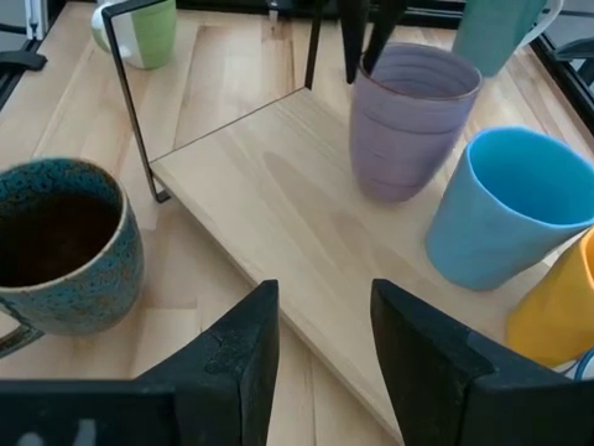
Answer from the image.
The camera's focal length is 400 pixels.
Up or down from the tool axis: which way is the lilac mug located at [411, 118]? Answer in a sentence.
To aim directly at the lilac mug located at [411, 118], the end effector must shift, in its own frame, up.
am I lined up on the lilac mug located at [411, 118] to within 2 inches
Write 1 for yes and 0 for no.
0
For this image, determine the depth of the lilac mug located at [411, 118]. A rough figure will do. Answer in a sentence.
Looking through the camera, the lilac mug located at [411, 118] is about 11 inches away.
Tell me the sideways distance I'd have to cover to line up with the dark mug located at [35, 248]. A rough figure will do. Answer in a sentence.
The lateral move that lines the hand up with the dark mug located at [35, 248] is 8 inches to the left.
